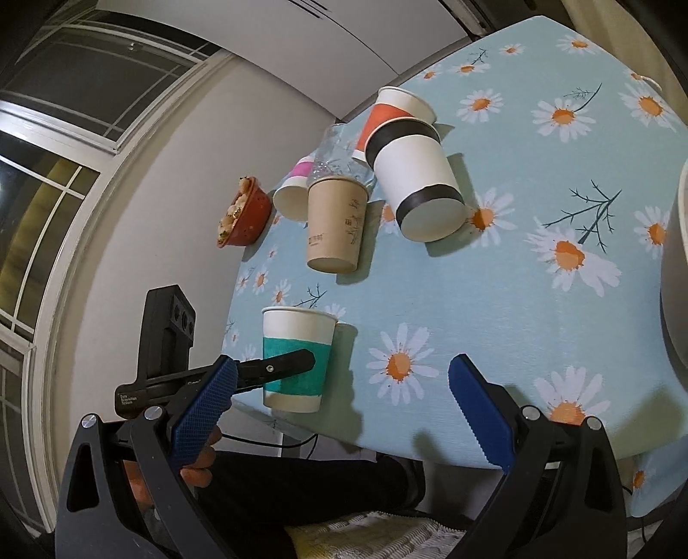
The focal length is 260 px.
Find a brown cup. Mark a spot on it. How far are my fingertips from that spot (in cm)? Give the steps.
Where the fingertips would meet: at (342, 358), depth ≈ 12.9 cm
Brown cup: at (338, 201), depth ≈ 25.1 cm
Ahead = object depth - fingertip depth = 25.1 - 12.9 = 12.2 cm
Right of the fingertips ≈ -0.4 cm
Down from the fingertips ≈ -12.0 cm
Total distance = √(ahead² + right² + down²) = √(12.2² + (-0.4)² + (-12.0)²) = 17.1 cm
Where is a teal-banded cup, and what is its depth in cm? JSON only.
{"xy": [290, 329], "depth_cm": 22.0}
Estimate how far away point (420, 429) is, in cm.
16.1
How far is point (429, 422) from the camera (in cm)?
15.8
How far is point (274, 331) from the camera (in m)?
0.22
